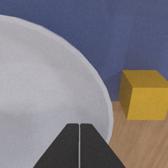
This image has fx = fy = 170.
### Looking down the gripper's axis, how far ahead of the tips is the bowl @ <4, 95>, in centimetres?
Still 6.3 cm.

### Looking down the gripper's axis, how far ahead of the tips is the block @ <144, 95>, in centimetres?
Still 4.0 cm.

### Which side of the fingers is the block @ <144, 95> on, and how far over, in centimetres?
It comes to 5.0 cm to the right.

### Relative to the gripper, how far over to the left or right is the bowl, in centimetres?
My estimate is 7.2 cm to the left.

